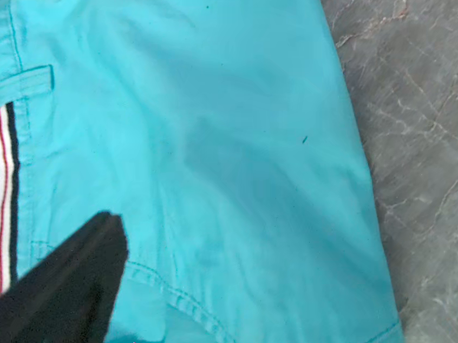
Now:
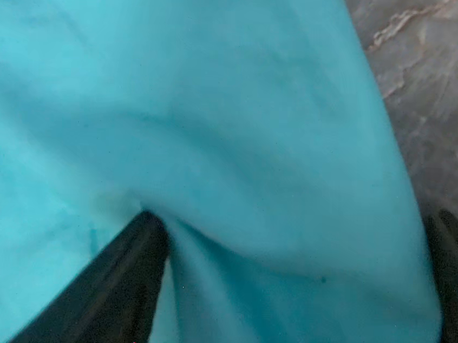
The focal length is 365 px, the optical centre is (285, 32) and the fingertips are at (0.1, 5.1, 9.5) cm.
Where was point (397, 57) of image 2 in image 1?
[342, 57]
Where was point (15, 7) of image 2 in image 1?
[159, 8]
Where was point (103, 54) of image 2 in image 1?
[203, 33]
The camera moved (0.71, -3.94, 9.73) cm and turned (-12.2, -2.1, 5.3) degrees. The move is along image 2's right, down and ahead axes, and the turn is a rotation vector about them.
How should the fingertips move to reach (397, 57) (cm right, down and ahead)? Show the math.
In image 1: (342, 57)
Lens distortion: small
With the camera's turn undone = (342, 57) rotated by (12.2, 2.1, -5.3) degrees = (355, -27)
Shift in y = -27 − 57 = -84 px
Pixels from centre = -27 − 32 = -59 px
Depth = (focal length × move down − pixels from centre × move ahead) ÷ shift = (365 × (-3.94) − (-59) × 9.73) ÷ (-84) = (-1438.1 − (-574.07)) ÷ (-84) = -864.03 ÷ (-84) = 10.3 cm
Right of the camera = (x − centre x) × depth ÷ focal length = (397 − 285) × 10.3 ÷ 365 = 3.2 cm
Down from the camera = (y − centre y) × depth ÷ focal length = (57 − 32) × 10.3 ÷ 365 = 0.7 cm
From the fingertips = (right, down, depth) − fingertips = (3.2, 0.7, 10.3) − (0.1, 5.1, 9.5) = (3.1, -4.4, 0.8) cm
Would the fingertips close on that exact spot? no
